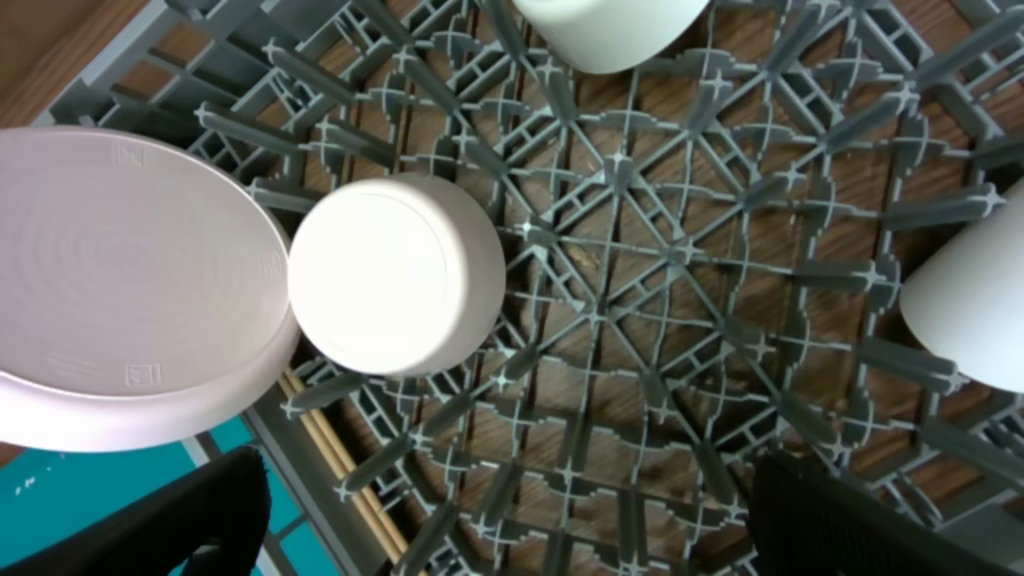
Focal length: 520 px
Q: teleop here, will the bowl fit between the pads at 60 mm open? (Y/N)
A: N
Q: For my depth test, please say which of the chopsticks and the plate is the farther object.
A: The chopsticks
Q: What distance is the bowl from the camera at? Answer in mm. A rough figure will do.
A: Approx. 256 mm
